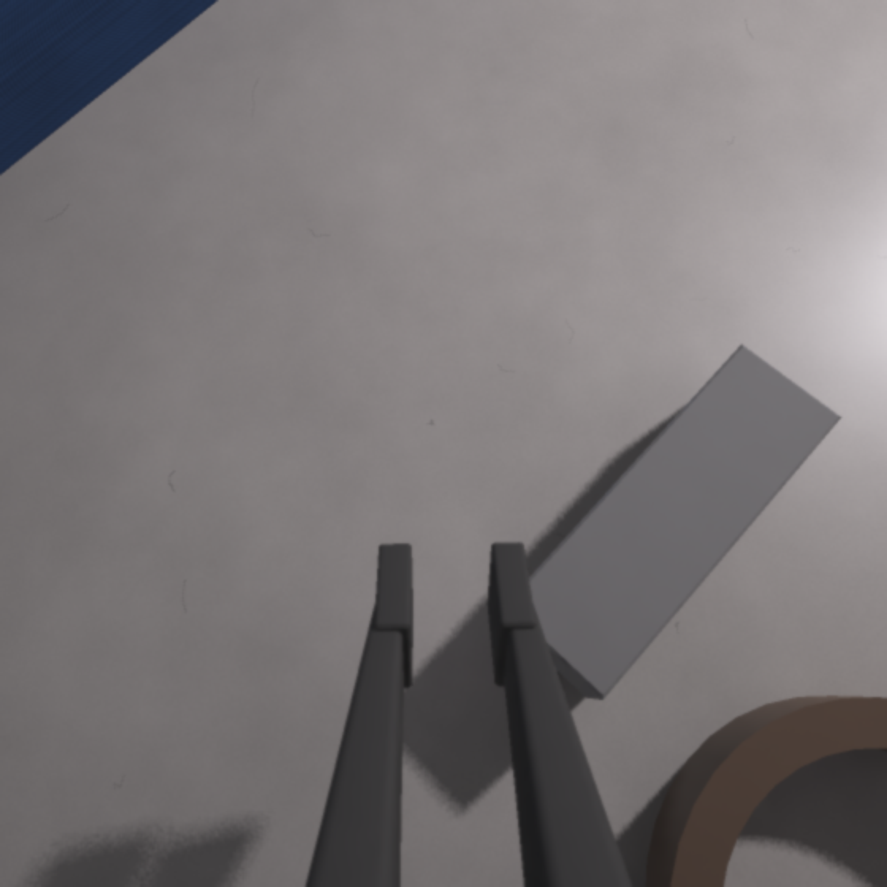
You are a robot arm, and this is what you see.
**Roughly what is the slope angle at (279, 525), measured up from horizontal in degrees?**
0°

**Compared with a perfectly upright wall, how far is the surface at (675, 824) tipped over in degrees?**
0°

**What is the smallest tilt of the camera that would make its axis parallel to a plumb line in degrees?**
19°

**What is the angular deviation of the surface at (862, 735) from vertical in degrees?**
90°

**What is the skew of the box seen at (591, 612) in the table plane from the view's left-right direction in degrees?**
46°

